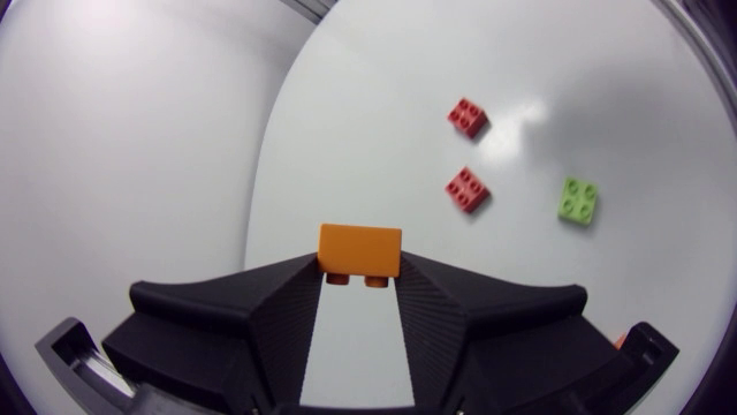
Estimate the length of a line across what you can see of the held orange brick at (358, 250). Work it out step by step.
Physical size: about 1.9 cm
Opposite edges: (357, 275), (361, 226)
Size in the image = sqrt((361 - 357)^2 + (275 - 226)^2) = 49 px
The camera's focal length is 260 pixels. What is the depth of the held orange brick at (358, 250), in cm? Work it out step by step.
Distance = focal length * physical size / size in the image = 260 * 1.9 / 49 = 10.1 cm
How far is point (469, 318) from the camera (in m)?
0.037
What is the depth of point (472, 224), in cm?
23.2
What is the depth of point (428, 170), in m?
0.287
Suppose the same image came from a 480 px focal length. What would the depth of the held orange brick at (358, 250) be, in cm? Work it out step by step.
Distance = focal length * physical size / size in the image = 480 * 1.9 / 49 = 18.6 cm
